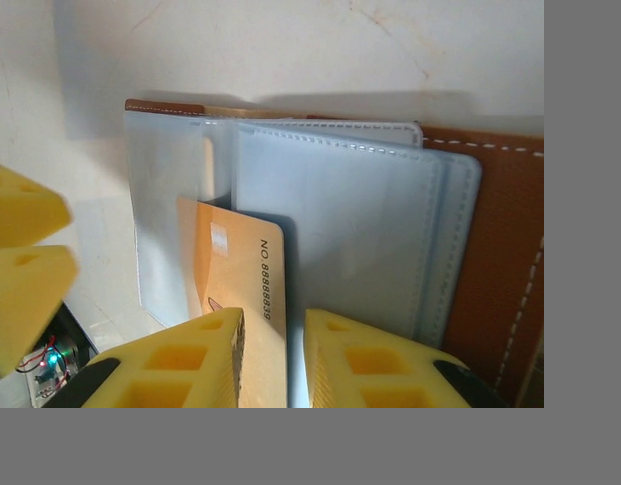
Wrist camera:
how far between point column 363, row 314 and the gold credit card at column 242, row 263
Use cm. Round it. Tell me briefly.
4 cm
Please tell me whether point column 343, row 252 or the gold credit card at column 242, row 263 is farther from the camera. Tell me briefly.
The gold credit card at column 242, row 263, by depth.
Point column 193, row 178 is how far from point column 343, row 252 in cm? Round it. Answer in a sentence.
It comes to 6 cm.
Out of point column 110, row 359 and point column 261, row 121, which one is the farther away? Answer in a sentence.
Point column 261, row 121 lies farther out.
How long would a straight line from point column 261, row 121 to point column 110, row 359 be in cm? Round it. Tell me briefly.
About 7 cm, straight-line.
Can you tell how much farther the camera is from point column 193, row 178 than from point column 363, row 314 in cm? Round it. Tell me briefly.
About 3 cm further away.
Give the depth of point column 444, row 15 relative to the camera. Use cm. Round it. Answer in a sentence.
Point column 444, row 15 sits about 6 cm away.
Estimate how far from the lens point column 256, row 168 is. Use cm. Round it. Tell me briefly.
Roughly 9 cm.
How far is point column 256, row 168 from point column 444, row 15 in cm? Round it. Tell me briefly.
Straight line: 6 cm.
